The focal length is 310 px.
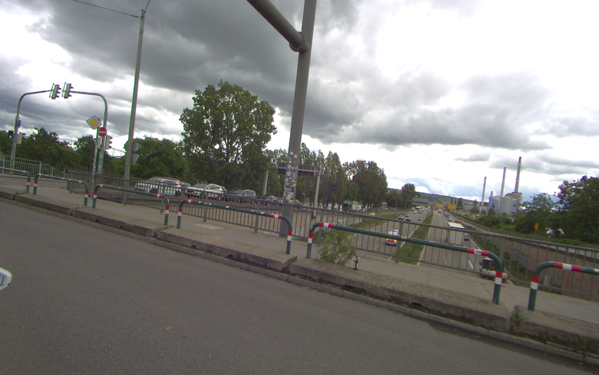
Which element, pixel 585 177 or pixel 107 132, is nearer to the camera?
pixel 107 132

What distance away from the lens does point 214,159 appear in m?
52.7

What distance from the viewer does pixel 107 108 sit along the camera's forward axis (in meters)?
19.0

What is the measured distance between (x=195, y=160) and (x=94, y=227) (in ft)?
151

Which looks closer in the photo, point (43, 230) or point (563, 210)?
point (43, 230)

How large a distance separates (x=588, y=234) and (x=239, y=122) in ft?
193

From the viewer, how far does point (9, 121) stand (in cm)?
2267

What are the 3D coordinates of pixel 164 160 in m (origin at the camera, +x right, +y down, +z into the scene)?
(-17.25, -4.25, 38.90)

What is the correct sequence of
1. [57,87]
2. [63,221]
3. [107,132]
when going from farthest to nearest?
[57,87]
[107,132]
[63,221]

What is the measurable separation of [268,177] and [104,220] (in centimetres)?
5848

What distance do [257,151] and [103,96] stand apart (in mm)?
33868

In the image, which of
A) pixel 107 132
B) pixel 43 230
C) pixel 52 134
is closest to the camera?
pixel 43 230

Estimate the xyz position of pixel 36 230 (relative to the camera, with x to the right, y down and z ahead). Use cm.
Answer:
(-578, 72, 675)

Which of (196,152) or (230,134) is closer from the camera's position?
(196,152)

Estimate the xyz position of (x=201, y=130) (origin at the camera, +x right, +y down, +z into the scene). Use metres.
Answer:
(-16.85, -10.69, 52.25)

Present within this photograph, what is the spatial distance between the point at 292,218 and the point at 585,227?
66424 millimetres

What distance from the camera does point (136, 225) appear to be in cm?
734

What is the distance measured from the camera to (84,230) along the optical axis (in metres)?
7.35

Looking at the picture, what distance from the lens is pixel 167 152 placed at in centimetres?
3895

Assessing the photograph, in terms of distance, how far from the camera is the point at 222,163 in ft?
193

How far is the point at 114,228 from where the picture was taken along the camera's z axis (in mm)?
7637

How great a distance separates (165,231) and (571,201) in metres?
75.3

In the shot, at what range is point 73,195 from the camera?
44.7ft
